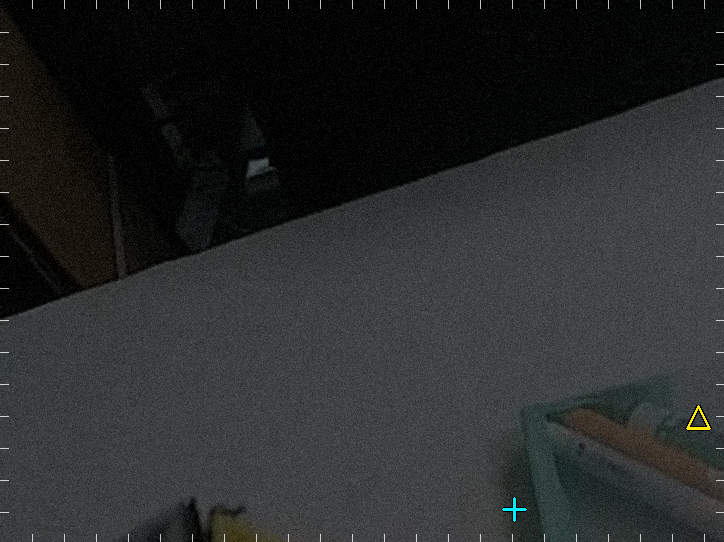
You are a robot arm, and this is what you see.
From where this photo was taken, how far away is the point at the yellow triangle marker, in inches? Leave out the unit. 17.7
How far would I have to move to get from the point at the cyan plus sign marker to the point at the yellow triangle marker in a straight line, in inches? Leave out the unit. 3.2
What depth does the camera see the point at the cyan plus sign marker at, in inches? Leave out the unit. 17.5
